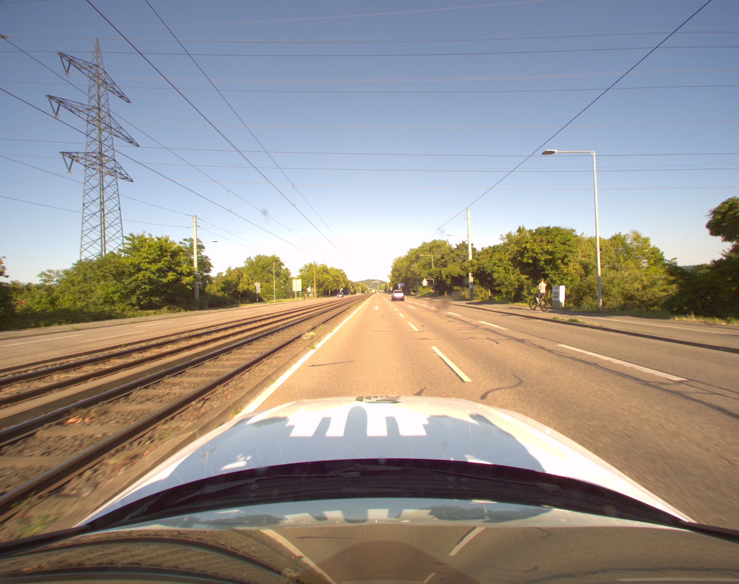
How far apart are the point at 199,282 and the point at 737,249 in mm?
45715

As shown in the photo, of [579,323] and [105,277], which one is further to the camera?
[105,277]

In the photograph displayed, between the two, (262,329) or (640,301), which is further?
(640,301)

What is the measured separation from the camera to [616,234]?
140 ft

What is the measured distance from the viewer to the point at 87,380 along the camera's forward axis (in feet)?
18.2

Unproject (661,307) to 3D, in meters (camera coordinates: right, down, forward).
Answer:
(14.19, 0.83, 13.66)

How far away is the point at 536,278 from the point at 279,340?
750 inches

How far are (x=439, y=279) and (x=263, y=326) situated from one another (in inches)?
1448

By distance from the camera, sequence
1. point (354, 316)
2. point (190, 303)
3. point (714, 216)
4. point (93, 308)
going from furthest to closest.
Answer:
point (190, 303), point (93, 308), point (354, 316), point (714, 216)

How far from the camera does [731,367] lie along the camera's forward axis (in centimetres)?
514

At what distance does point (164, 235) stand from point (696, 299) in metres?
38.2

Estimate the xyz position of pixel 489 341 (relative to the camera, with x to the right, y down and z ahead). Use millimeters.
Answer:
(3368, 1474, 8110)

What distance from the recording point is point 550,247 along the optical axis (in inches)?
682

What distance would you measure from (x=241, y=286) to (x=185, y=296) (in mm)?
13421

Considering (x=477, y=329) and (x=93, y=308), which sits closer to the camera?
(x=477, y=329)

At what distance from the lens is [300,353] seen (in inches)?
267

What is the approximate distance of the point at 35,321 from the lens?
1745 centimetres

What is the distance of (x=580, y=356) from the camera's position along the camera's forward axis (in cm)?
614

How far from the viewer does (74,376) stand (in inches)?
240

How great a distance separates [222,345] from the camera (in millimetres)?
8853

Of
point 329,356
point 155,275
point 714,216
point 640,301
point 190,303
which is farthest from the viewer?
point 190,303

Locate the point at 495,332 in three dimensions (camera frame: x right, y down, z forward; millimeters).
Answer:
(4247, 1471, 9732)

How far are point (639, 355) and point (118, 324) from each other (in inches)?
1075
